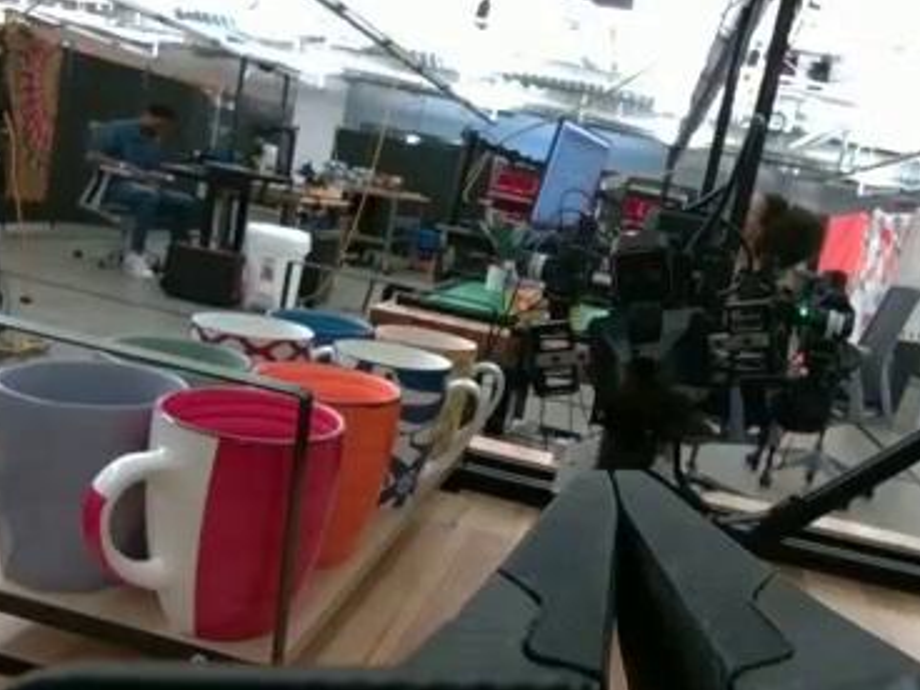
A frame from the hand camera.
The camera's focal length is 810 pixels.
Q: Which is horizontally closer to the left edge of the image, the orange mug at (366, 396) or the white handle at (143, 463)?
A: the white handle
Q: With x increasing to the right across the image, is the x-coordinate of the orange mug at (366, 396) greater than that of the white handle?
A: yes
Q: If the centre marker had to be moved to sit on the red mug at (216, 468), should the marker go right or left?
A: left
